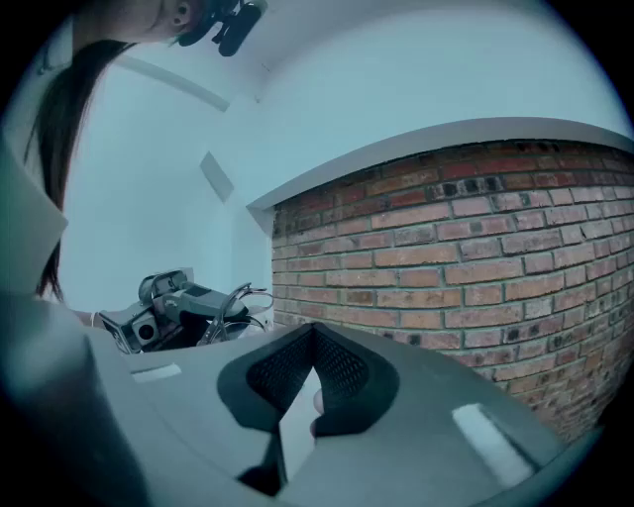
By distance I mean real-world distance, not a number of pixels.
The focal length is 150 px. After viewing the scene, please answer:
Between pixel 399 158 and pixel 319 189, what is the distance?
12.93 inches

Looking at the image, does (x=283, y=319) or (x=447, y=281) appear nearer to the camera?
(x=447, y=281)

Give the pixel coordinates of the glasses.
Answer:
[226, 308]

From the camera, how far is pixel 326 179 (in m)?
0.497

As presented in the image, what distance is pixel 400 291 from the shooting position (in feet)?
1.276

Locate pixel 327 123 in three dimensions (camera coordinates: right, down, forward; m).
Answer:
(0.033, -0.428, 0.411)

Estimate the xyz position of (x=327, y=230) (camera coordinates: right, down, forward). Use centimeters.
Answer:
(3.7, -7.8, 55.7)

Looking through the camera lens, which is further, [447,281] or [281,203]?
[281,203]

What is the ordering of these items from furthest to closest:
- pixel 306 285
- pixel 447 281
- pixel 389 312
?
pixel 306 285 → pixel 389 312 → pixel 447 281

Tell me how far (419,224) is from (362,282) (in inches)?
9.74

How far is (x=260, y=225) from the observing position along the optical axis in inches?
27.49

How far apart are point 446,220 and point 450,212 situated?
0.088 ft

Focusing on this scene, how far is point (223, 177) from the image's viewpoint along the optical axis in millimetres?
581

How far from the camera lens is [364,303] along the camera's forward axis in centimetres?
44.3

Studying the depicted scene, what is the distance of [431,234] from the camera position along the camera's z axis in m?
0.359

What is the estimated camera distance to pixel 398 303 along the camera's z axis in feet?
1.268

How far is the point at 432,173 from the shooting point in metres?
0.362

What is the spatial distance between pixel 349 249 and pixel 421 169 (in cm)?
35.2
